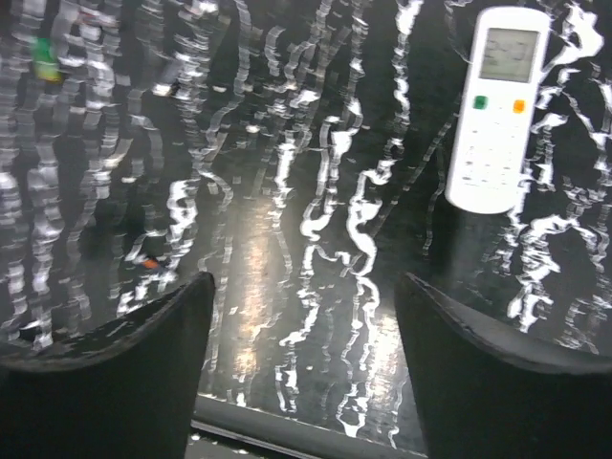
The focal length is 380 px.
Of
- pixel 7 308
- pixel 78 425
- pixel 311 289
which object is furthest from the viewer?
pixel 7 308

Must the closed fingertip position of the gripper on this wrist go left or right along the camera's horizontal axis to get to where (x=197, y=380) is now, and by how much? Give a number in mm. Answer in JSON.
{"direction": "left", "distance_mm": 36}

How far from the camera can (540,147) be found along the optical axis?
0.280 metres

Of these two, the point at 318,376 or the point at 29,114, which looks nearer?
the point at 318,376

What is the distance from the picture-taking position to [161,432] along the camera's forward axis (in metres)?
0.096

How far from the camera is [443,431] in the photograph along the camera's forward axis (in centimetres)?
9.8

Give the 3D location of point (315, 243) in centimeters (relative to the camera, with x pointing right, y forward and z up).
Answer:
(0.5, 32.6, -0.9)

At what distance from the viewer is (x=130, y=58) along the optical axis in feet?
1.169

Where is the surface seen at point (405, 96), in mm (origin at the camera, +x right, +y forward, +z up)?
(77, 300, 111)

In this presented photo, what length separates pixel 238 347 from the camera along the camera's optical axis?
13.77 inches

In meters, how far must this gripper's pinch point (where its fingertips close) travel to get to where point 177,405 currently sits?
0.063

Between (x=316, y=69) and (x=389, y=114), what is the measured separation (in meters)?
0.073

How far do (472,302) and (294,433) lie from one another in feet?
0.662

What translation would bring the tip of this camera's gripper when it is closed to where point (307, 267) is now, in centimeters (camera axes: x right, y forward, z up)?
(0.0, 18.0, -1.0)

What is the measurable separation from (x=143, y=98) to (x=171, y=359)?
32.5 cm

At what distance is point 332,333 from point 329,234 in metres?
0.086

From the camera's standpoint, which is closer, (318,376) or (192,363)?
(192,363)

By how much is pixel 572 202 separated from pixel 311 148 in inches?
8.11

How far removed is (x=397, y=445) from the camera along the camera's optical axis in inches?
12.66

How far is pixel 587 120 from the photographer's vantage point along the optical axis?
0.272 meters

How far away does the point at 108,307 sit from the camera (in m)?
0.381

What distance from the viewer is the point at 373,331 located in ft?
1.048

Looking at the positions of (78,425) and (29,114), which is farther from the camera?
(29,114)

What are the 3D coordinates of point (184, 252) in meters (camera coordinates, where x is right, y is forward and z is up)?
(-0.120, 0.356, -0.018)

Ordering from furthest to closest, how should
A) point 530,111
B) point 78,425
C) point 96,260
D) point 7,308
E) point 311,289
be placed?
point 7,308 > point 96,260 > point 311,289 > point 530,111 > point 78,425

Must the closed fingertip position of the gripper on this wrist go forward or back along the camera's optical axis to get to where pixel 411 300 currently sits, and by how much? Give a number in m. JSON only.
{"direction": "back", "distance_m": 0.023}

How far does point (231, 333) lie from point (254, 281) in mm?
56
